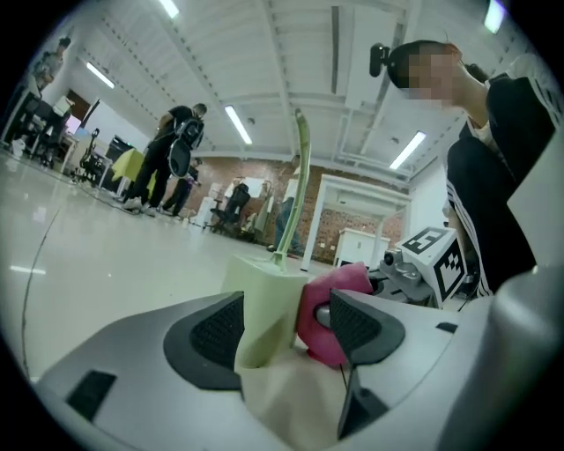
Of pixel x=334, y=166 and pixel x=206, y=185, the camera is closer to pixel x=334, y=166.
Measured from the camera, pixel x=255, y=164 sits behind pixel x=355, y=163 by 0.64 m.
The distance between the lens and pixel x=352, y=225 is 3.00 m.
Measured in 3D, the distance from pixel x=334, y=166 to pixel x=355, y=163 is 0.58 m.
